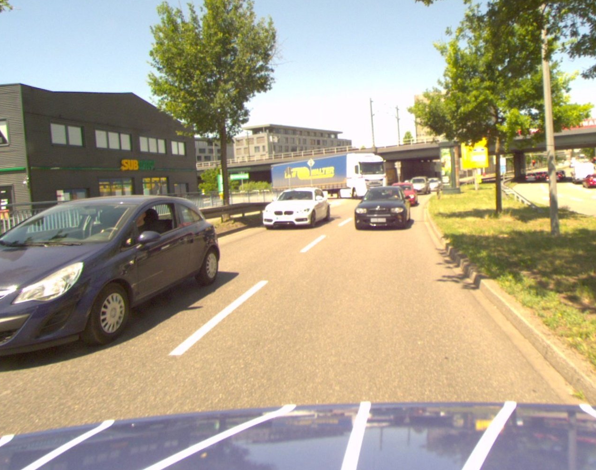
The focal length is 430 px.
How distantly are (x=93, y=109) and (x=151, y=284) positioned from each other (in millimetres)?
24229

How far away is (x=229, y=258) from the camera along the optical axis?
35.1 ft

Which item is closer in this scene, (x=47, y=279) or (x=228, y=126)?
(x=47, y=279)

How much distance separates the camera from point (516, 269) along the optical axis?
6624 millimetres

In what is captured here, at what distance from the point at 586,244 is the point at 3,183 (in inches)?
953

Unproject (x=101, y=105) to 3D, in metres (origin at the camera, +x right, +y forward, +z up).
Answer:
(-11.26, 26.88, 7.76)

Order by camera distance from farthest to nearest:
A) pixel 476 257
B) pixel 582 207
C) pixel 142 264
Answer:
pixel 582 207, pixel 476 257, pixel 142 264

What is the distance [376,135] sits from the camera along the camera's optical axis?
68939 mm

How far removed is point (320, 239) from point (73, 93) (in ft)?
62.0

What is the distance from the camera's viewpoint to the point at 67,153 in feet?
79.8

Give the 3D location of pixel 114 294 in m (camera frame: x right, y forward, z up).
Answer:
(-1.83, 4.90, -0.58)

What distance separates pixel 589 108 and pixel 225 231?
41.7ft

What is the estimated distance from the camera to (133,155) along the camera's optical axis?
29997 mm

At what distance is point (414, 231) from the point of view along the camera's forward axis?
13.8 metres

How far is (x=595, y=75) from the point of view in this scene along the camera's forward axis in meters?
5.81

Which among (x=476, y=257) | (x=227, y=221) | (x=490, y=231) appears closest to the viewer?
(x=476, y=257)

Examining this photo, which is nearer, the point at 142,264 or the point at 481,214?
the point at 142,264

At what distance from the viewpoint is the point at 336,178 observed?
3951cm

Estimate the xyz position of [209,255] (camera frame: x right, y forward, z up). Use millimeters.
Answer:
(-1323, 7234, -293)

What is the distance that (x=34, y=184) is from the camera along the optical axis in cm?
2238

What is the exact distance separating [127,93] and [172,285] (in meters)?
26.8

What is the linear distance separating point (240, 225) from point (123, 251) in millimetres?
11048
